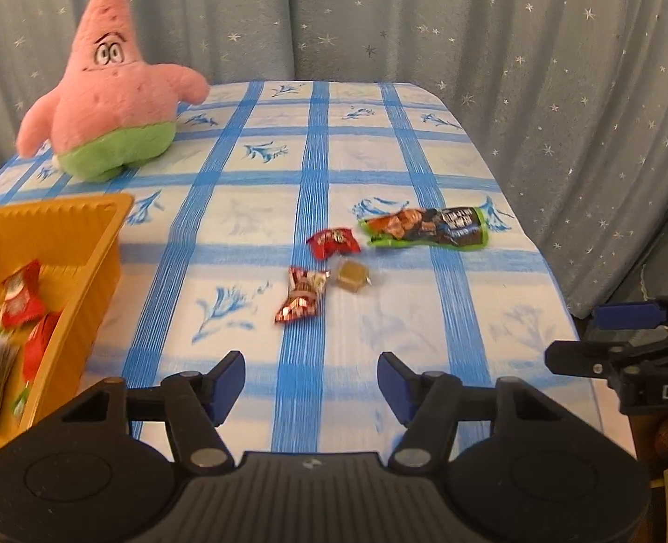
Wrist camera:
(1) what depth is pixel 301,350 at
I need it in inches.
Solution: 9.0 inches
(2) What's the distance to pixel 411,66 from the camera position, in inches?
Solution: 22.7 inches
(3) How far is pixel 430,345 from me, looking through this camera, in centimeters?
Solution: 23.2 centimeters
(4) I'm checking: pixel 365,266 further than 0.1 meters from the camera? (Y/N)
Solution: Y
